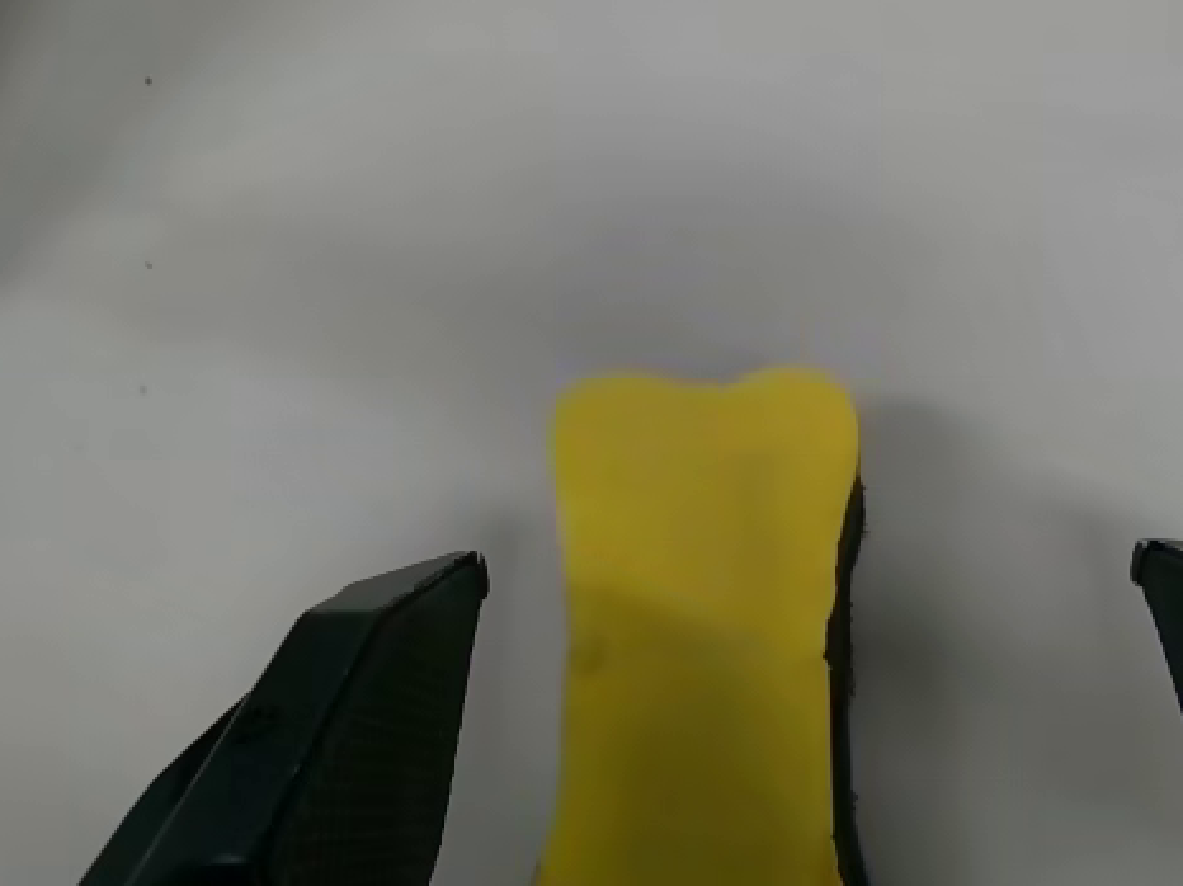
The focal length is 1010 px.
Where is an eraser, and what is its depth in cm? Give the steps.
Location: (707, 691)
Endpoints: (562, 704), (831, 707)
Span in the image = √((831 - 562)² + (707 - 704)²) = 269 px
Actual span ≈ 2.7 cm
Depth = focal length × actual span / span in the image = 1010 × 2.7 / 269 = 10.1 cm
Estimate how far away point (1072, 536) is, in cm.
12.1
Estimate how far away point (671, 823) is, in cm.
9.5
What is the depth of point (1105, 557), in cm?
12.0
